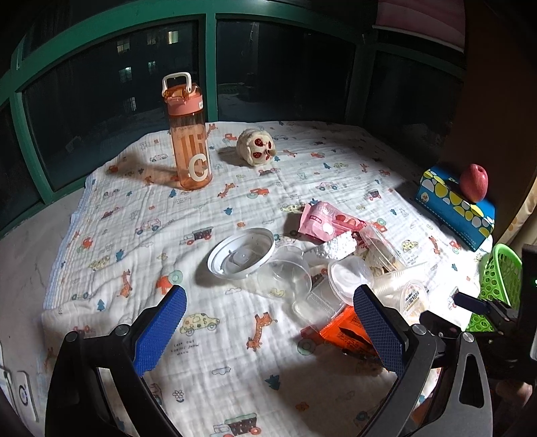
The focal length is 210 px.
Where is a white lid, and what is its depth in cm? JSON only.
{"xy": [242, 252], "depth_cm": 29.3}
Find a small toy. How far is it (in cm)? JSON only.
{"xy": [257, 148], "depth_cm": 43.2}
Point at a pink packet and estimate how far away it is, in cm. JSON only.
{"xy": [322, 222], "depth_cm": 32.3}
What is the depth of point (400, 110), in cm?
57.8
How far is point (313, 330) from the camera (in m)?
0.221
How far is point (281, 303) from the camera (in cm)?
24.6
